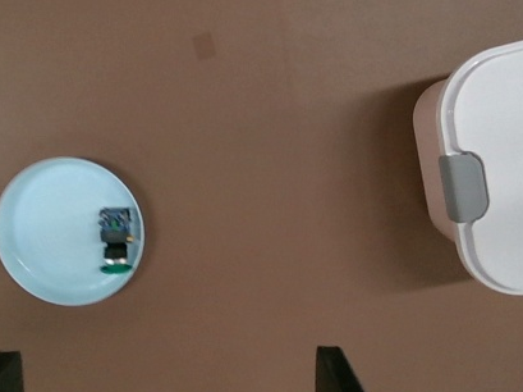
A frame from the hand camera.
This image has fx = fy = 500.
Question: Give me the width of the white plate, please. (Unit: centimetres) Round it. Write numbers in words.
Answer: eighteen centimetres

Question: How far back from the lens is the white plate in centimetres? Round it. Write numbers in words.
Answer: sixty-two centimetres

